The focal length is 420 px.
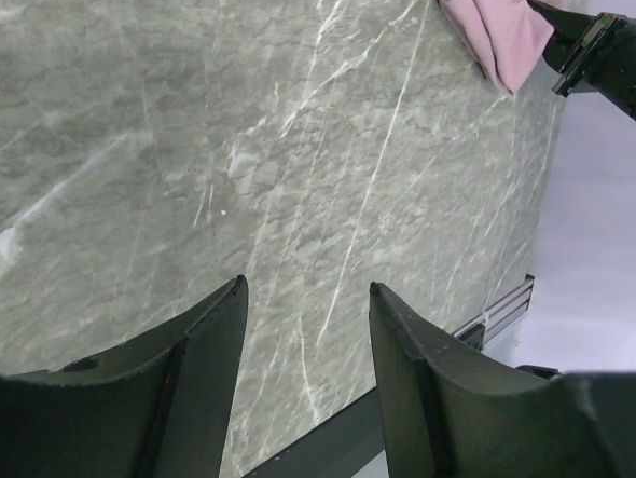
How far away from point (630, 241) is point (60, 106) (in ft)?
2.45

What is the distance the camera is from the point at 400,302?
120 mm

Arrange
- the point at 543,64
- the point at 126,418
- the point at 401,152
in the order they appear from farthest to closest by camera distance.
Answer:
the point at 543,64 → the point at 401,152 → the point at 126,418

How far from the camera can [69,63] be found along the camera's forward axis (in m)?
0.20

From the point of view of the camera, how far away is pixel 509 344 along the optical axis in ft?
2.60

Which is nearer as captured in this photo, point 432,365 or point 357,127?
point 432,365

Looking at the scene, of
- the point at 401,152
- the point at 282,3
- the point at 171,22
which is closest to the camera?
the point at 171,22

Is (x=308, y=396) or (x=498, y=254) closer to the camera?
(x=308, y=396)

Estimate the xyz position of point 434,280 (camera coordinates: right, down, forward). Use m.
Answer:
(0.144, 0.050, 0.516)

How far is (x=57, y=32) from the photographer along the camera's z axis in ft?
0.64

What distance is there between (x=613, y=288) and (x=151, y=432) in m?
0.79

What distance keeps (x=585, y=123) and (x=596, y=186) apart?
0.322 feet

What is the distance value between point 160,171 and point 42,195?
0.06 m

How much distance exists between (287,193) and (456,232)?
11.04 inches

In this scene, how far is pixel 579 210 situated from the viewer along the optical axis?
0.68 metres

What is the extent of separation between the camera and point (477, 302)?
629 mm

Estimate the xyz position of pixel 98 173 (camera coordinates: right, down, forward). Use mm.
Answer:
(-117, -35, 226)

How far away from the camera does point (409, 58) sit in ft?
1.19

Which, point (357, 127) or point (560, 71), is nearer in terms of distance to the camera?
point (357, 127)

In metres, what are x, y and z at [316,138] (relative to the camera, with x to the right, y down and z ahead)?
(-0.001, -0.076, 0.320)

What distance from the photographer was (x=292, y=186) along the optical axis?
1.045ft

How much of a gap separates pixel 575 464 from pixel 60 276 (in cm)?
25.2

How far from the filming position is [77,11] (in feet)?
0.65
